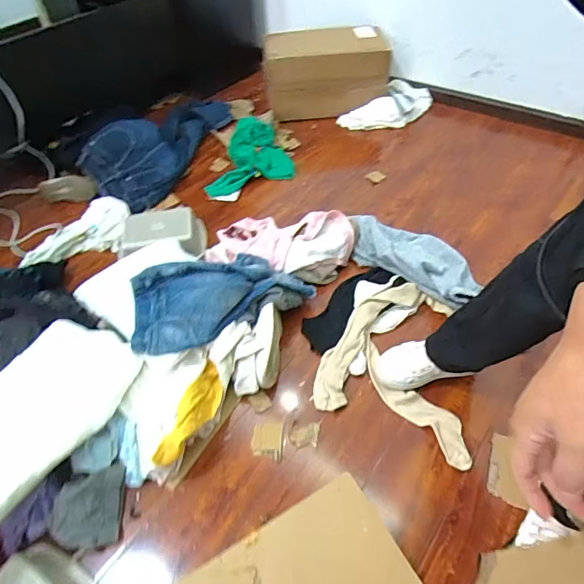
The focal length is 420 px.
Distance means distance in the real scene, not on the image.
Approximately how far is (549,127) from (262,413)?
1610 millimetres

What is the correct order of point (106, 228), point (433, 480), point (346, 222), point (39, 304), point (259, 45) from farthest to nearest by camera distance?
point (259, 45) → point (106, 228) → point (346, 222) → point (39, 304) → point (433, 480)

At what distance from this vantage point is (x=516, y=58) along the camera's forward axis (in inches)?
63.52

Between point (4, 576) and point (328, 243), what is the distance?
969mm

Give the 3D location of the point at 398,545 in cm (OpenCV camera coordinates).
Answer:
(19.0, 45.3, 74.8)

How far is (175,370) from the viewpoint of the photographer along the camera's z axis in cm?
91.1

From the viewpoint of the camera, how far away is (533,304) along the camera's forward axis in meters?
0.638

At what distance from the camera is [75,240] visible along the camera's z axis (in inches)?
52.88

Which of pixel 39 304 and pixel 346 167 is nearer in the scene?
pixel 39 304

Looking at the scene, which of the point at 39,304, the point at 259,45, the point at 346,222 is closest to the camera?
the point at 39,304

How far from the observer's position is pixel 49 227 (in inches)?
57.09

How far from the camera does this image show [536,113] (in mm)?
1698

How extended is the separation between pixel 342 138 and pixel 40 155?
1190 mm

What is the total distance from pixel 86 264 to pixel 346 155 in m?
1.018

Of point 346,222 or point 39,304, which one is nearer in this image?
point 39,304

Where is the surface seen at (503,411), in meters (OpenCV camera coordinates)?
(0.456, 0.256, 0.902)

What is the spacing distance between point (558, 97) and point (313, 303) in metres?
1.305

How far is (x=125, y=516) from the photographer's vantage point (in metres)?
0.820

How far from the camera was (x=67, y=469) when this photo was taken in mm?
791

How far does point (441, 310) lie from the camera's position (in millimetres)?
1068

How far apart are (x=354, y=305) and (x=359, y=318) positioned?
0.035m

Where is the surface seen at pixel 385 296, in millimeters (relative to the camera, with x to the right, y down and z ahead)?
(238, 11, 1070)

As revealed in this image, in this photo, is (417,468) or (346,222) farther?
(346,222)
